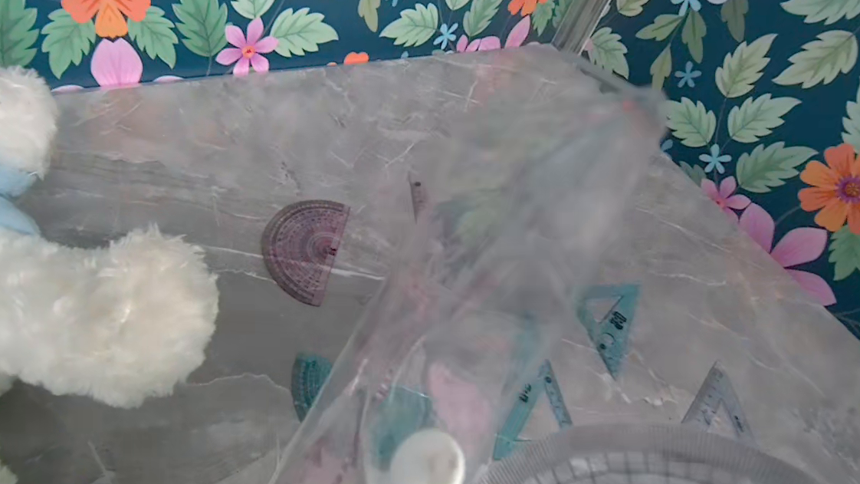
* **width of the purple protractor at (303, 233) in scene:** 6 cm.
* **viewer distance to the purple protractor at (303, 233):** 41 cm.
